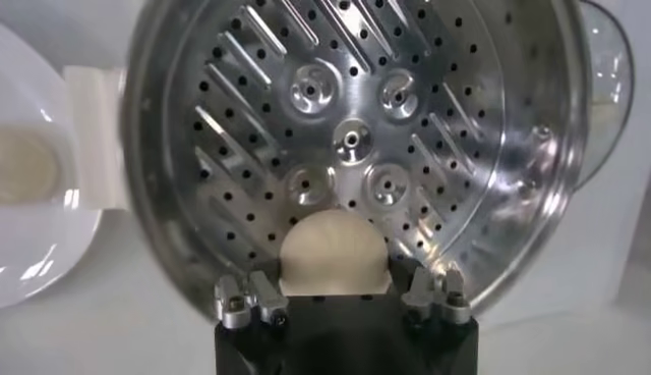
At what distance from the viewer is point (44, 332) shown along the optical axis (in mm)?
406

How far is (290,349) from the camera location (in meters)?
0.131

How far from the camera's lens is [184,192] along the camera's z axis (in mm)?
232

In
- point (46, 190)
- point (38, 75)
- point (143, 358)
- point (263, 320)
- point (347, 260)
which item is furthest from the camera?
point (143, 358)

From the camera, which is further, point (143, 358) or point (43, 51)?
point (143, 358)

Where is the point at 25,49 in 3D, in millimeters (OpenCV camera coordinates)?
(-278, -132, 305)

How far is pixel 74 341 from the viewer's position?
0.418m

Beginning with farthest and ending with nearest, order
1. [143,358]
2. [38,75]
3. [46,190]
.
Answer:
[143,358]
[46,190]
[38,75]

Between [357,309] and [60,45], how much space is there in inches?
15.25

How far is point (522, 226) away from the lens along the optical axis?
0.259 metres

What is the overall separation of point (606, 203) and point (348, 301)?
617 millimetres

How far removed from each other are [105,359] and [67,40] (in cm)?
38.4

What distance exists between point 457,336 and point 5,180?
451 mm

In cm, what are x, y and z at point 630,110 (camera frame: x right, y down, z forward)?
(47.2, -13.0, 51.9)

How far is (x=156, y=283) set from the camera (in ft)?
1.384

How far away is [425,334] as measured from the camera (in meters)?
0.140

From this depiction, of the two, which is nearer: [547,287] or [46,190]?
[46,190]

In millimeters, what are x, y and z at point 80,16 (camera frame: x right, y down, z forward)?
(-245, -175, 329)

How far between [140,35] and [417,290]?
18.8cm

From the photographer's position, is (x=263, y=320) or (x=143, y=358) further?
(x=143, y=358)

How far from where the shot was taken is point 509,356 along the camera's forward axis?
1.992 ft

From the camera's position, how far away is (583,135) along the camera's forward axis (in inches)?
9.22

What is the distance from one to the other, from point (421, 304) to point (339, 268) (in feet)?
0.265
